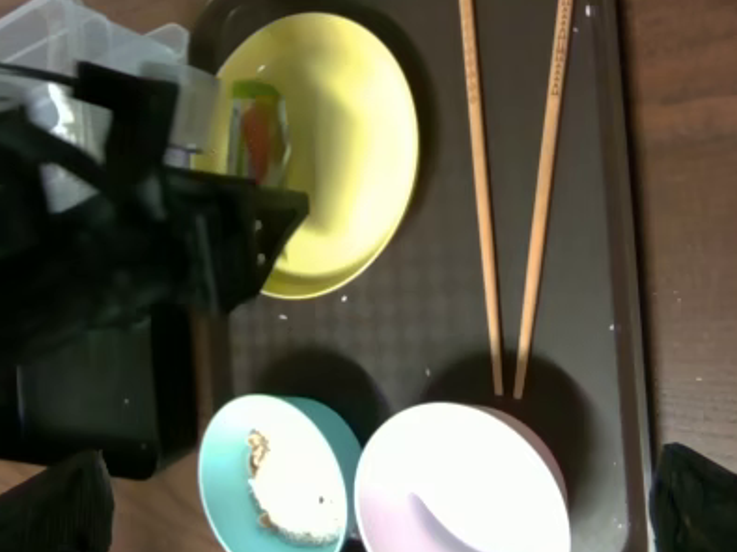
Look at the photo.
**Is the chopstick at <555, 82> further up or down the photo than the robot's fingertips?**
Up

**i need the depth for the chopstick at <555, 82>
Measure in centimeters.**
32.3 centimeters

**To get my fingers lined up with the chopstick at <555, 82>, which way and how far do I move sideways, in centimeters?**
9.7 centimeters to the right

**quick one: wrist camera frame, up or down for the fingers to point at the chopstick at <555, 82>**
Up

